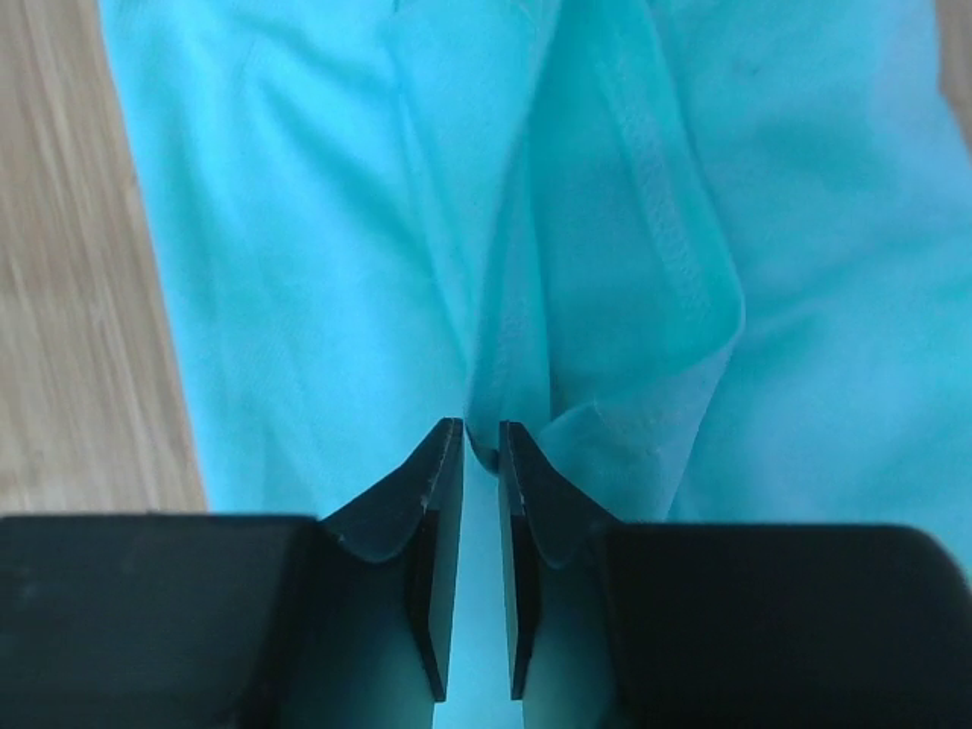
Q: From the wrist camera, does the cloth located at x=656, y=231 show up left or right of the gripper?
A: right
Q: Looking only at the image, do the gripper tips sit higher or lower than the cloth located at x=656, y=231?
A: lower
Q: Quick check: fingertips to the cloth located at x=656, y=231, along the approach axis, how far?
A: about 1.8 inches
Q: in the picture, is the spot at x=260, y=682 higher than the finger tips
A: no
